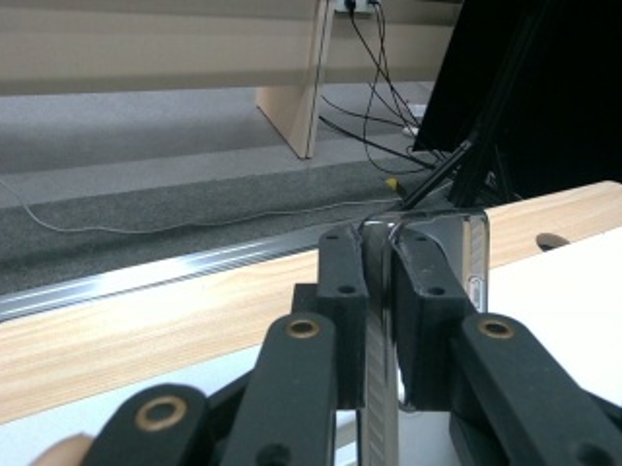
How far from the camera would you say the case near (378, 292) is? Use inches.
About 4.0 inches

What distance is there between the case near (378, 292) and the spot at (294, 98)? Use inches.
About 69.0 inches

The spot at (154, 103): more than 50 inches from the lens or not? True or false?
True

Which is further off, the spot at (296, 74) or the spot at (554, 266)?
The spot at (296, 74)

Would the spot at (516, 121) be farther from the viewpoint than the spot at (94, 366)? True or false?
True

